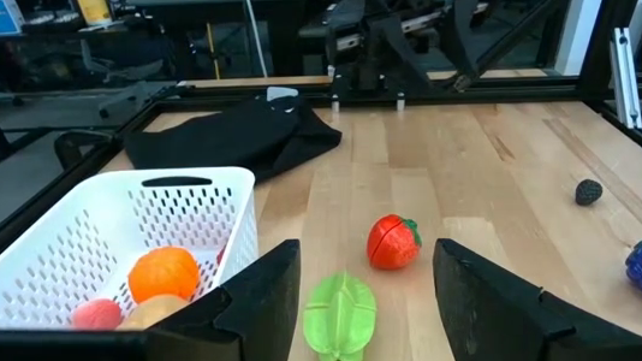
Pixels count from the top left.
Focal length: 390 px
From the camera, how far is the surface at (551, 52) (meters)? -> About 3.305 m
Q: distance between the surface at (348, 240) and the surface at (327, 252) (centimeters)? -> About 2.5 cm
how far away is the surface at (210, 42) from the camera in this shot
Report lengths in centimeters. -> About 258.5 cm
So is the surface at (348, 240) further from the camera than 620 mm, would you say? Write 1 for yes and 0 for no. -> 0
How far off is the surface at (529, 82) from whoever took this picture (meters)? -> About 0.659 m
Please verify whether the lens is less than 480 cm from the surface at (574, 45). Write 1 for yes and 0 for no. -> 1
